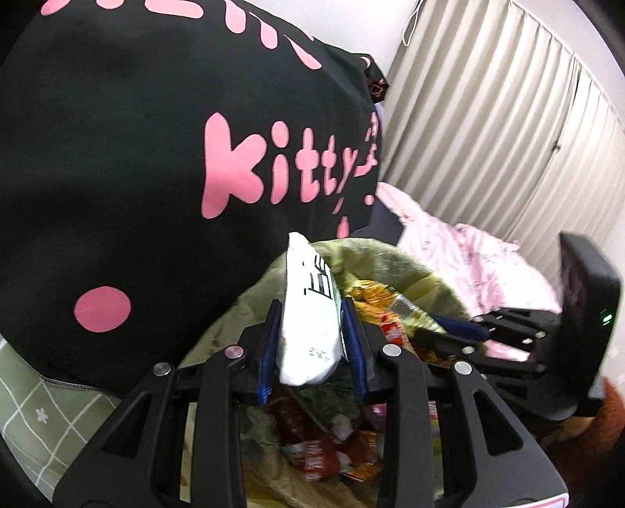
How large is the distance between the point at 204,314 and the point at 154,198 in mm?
93

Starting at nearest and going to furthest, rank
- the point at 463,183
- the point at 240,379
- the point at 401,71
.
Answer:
the point at 240,379, the point at 401,71, the point at 463,183

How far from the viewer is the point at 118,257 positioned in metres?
0.10

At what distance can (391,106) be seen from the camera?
5.009 ft

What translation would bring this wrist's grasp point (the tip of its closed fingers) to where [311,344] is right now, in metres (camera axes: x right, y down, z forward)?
(0.001, 0.000, -0.044)

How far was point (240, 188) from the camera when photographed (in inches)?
6.01

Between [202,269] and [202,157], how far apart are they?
0.243 ft

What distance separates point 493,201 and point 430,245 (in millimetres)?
1025

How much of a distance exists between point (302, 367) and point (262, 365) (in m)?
0.01

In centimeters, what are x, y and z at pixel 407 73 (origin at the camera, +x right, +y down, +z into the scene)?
(73.5, -132.9, 132.1)

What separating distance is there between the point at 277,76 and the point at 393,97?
1.81 m

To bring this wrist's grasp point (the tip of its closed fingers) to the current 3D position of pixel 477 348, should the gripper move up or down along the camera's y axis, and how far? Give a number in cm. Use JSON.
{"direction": "down", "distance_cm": 3.5}

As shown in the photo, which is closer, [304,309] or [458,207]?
[304,309]

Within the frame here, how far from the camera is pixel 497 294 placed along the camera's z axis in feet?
2.86

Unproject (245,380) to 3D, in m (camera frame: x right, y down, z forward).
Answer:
(-0.020, 0.041, 0.068)

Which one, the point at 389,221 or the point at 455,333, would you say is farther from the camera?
the point at 389,221

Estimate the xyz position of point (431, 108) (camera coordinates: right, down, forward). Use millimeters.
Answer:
(913, -1066, 1396)

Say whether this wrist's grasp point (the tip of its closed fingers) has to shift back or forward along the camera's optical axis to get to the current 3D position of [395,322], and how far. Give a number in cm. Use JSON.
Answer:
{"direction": "forward", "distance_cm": 3.0}

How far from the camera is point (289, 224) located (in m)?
0.23

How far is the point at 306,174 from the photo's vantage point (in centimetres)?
22.1

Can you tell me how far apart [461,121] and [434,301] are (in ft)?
6.03

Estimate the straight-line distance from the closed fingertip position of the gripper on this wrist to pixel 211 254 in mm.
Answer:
78

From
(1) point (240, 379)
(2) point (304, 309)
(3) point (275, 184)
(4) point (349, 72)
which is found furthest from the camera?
(4) point (349, 72)

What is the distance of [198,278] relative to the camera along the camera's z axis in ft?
0.50

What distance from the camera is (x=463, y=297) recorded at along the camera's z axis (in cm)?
90.7

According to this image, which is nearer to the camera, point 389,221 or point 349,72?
point 349,72

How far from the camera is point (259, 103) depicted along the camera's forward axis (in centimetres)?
14.7
